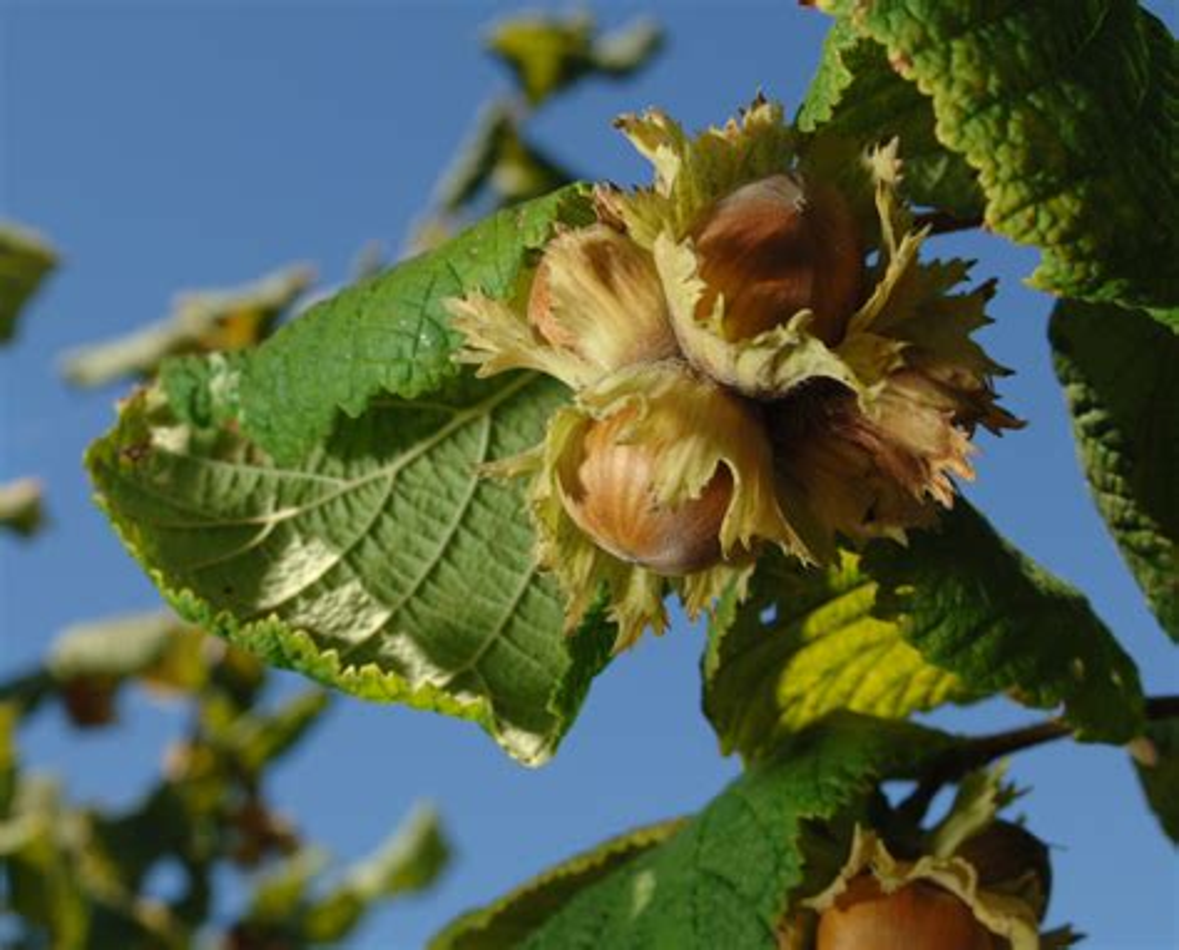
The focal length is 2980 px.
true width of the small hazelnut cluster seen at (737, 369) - 1.8 inches
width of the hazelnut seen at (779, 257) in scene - 0.6 inches
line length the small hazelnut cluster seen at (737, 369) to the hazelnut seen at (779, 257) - 0.4 inches
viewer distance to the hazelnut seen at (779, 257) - 10.8 inches
